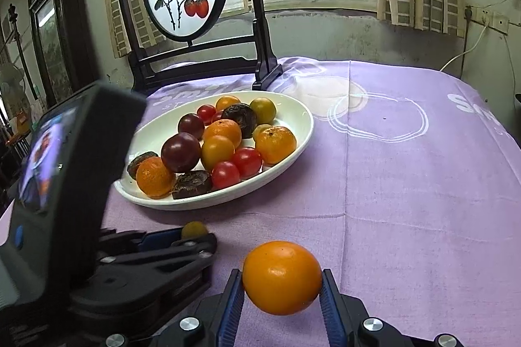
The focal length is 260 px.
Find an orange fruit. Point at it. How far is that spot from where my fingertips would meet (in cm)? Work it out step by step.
Where the fingertips would meet: at (284, 281), depth ≈ 12.9 cm
Orange fruit: at (282, 276), depth ≈ 10.5 cm
Ahead = object depth - fingertip depth = 10.5 - 12.9 = -2.4 cm
Right of the fingertips ≈ -0.1 cm
Down from the fingertips ≈ -0.9 cm
Straight-line distance = sqrt(ahead^2 + right^2 + down^2) = sqrt((-2.4)^2 + (-0.1)^2 + (-0.9)^2) = 2.6 cm
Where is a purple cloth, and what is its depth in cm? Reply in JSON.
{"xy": [426, 199], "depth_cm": 21.4}
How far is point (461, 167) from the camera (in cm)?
23.7
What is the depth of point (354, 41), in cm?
85.3
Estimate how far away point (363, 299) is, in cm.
16.3
